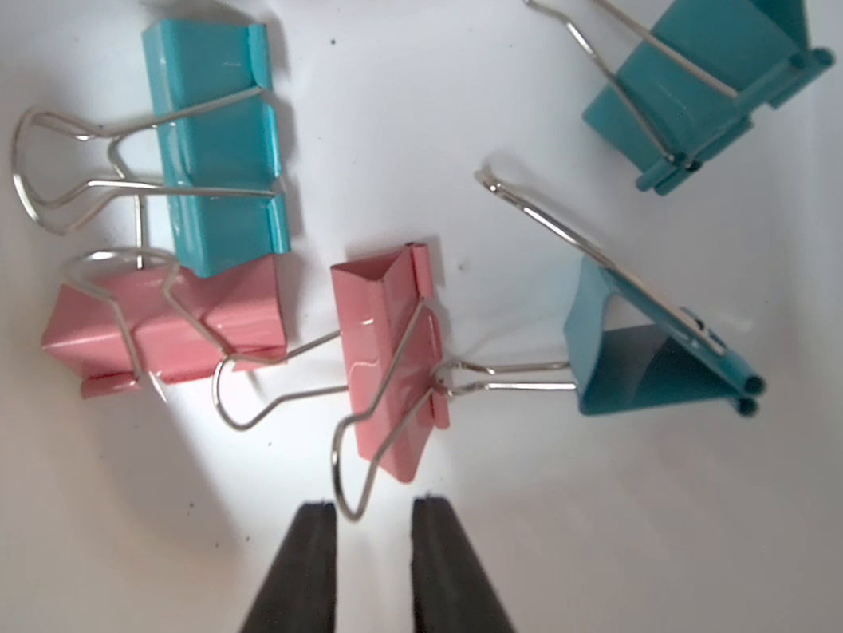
If I flick the teal binder clip near (726, 54) sideways toward whichever left-or-right border of the image is closest, does it go left or right? Right
Sweeping the pink clip near (381, 287) farther from the teal binder clip near (726, 54): fingers go on which side of the pink clip near (381, 287), right or left, in the camera view? Right
